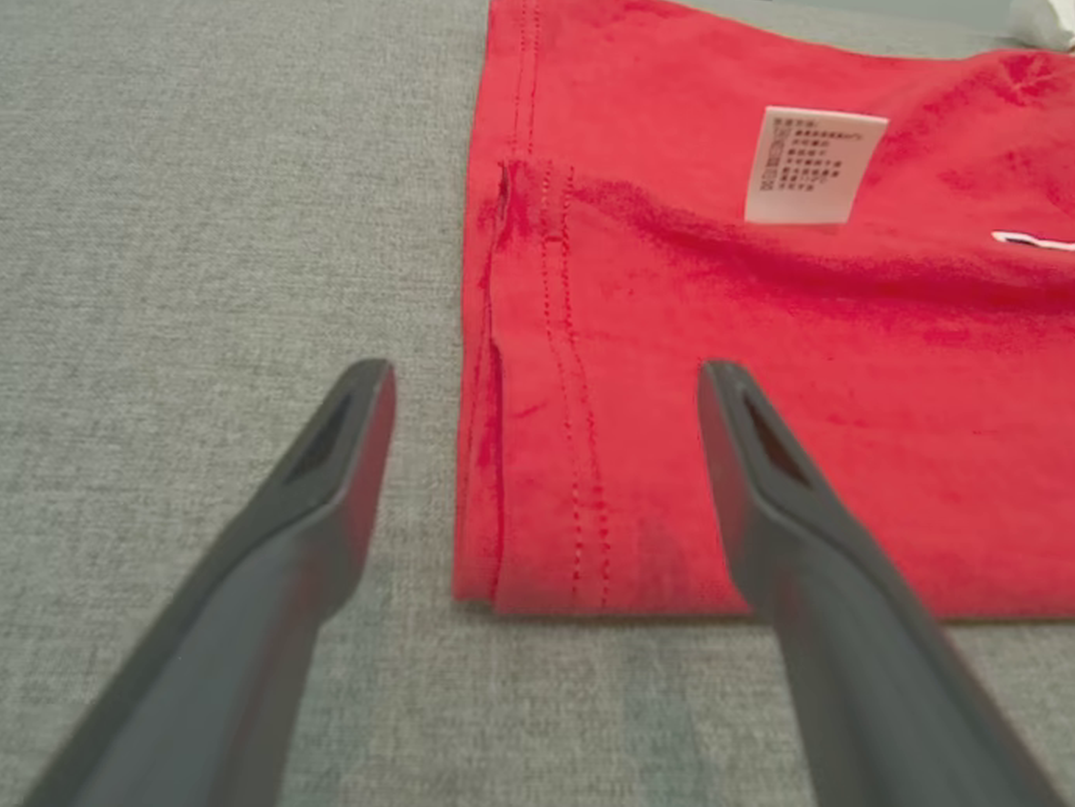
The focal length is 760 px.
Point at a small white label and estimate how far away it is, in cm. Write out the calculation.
Pixel: (815, 166)
Endpoints: (753, 161), (861, 176)
Span in the image = √((861 - 753)² + (176 - 161)²) = 109 px
Actual span ≈ 2.6 cm
Distance from the camera = focal length · actual span / span in the image = 760 · 2.6 / 109 = 18.1 cm
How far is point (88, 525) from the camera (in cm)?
13.0
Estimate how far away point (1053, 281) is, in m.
0.176
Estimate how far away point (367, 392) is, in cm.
9.6
